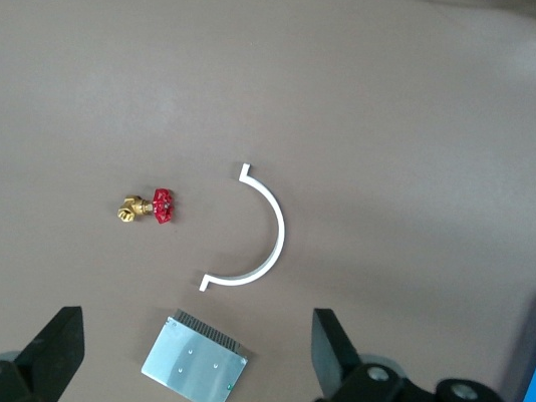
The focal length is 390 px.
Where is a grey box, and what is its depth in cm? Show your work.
Position in the image: (195, 364)
Endpoints: (157, 338), (235, 383)
Size in the image = √((235 − 157)² + (383 − 338)²) = 90 px
Physical size ≈ 13.1 cm
Depth = focal length × physical size ÷ size in the image = 390 × 13.1 ÷ 90 = 56.8 cm
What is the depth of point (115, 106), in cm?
59.3
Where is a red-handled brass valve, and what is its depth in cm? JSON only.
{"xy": [151, 208], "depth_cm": 57.4}
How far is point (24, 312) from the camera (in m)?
0.629
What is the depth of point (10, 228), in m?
0.623
